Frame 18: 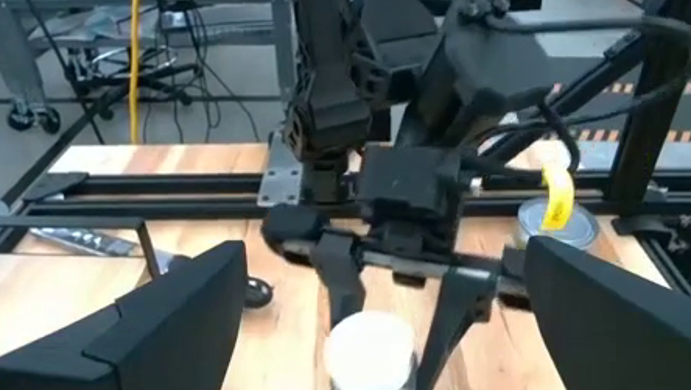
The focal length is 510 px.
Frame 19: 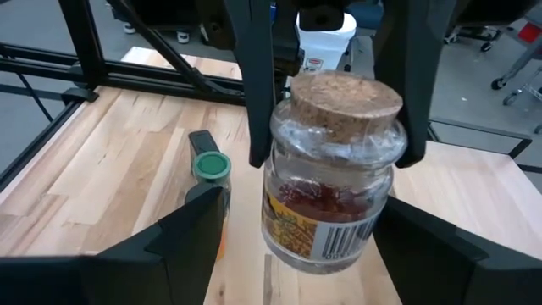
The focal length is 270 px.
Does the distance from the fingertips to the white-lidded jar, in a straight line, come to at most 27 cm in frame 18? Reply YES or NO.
YES

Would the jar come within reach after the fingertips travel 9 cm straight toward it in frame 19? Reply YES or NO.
YES

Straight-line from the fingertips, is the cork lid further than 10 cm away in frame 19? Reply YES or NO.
NO

